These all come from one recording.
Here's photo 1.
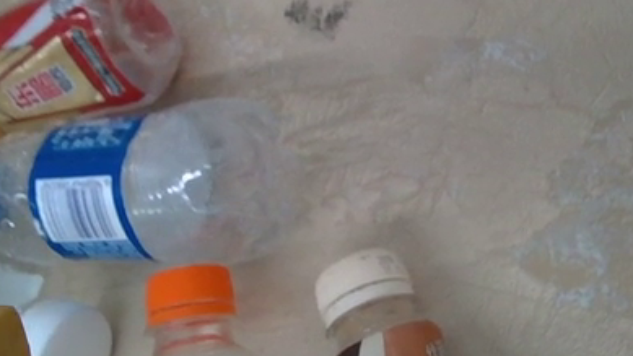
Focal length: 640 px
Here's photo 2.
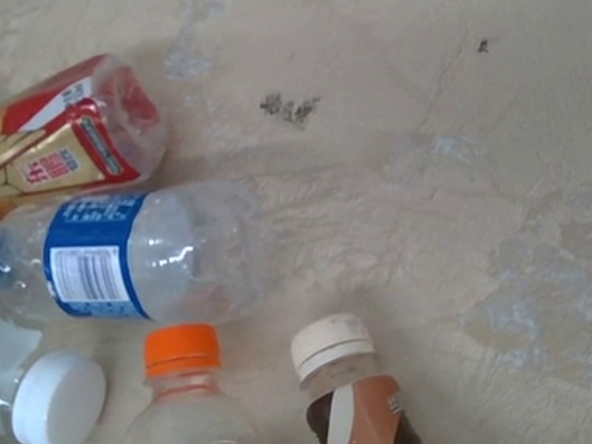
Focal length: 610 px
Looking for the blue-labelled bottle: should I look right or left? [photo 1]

Left.

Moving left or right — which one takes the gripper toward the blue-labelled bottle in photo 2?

Left.

